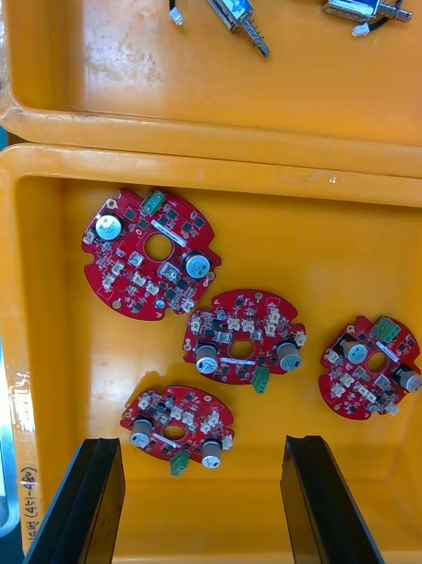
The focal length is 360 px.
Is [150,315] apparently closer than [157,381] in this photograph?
Yes

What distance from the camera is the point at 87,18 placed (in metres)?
0.209

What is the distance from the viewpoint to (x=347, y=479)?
35.4cm

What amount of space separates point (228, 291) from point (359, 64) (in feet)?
0.569

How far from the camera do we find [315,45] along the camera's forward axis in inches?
8.79

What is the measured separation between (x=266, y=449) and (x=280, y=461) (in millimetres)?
21

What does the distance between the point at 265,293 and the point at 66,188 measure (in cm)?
15.6

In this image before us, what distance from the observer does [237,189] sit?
187mm

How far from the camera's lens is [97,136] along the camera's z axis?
172mm

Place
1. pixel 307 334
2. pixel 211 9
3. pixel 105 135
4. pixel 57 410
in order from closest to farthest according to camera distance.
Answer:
pixel 105 135
pixel 211 9
pixel 57 410
pixel 307 334

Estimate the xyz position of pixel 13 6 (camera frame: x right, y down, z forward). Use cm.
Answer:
(-9.1, -12.7, 16.3)

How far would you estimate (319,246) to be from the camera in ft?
0.883

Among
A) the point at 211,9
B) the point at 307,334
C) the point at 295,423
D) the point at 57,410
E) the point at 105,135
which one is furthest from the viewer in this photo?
the point at 295,423

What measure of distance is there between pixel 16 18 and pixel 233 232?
6.61 inches

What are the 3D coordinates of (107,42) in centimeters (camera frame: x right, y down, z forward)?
(-6.2, -14.4, 21.4)

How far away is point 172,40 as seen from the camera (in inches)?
8.50

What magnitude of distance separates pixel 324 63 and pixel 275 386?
0.790 feet

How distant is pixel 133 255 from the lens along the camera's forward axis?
0.250 meters

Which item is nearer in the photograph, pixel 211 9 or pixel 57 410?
pixel 211 9

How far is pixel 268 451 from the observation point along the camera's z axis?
13.10 inches

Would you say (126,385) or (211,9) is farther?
(126,385)

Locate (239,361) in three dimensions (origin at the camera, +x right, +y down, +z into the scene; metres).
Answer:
(0.023, 0.063, 0.288)

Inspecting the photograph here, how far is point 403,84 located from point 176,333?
0.233 meters
